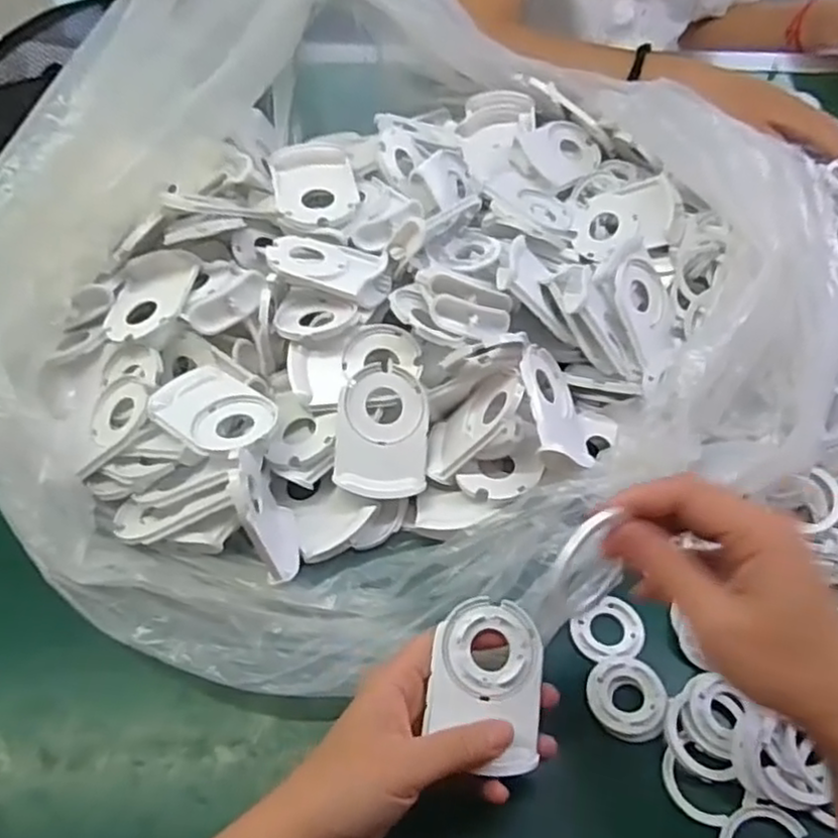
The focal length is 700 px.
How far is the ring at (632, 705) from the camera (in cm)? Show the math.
Edge pixels: (626, 657), (627, 742)
Real size: about 4.9 cm
Size in the image = sqrt((627 - 626)^2 + (742 - 657)^2) = 85 px
Depth = focal length * real size / size in the image = 700 * 4.9 / 85 = 40.4 cm
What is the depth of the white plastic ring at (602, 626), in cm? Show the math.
Edge pixels: (569, 629), (644, 629)
Real size: about 4.6 cm
Size in the image = 644 - 569 = 75 px
Depth = focal length * real size / size in the image = 700 * 4.6 / 75 = 42.9 cm
